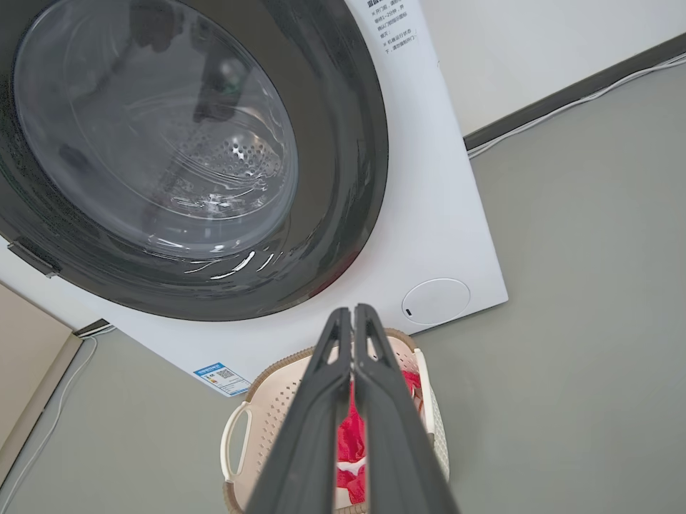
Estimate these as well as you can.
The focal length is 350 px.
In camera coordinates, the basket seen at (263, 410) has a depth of 582 mm.
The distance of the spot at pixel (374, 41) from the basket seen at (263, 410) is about 549 mm.
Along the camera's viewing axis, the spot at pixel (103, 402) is 1103 mm out.
